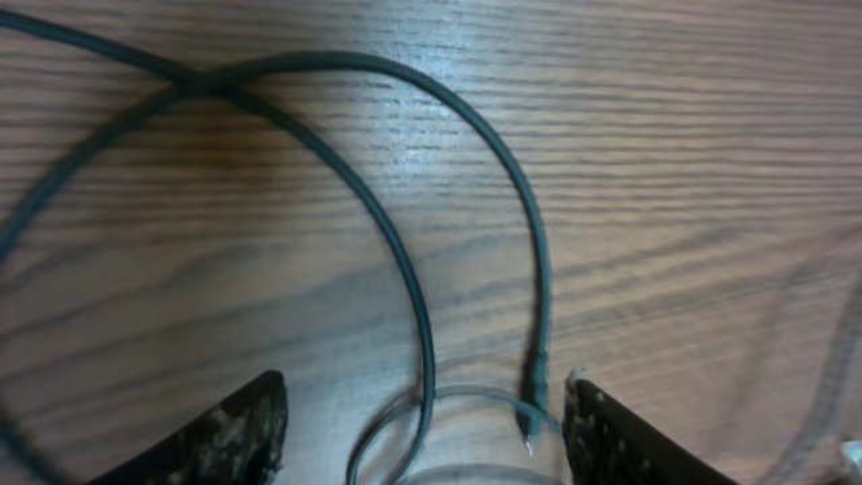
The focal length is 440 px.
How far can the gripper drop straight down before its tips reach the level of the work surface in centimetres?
6.2 centimetres
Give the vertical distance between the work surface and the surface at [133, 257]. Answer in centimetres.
0.0 centimetres
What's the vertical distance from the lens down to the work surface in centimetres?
14.2 centimetres
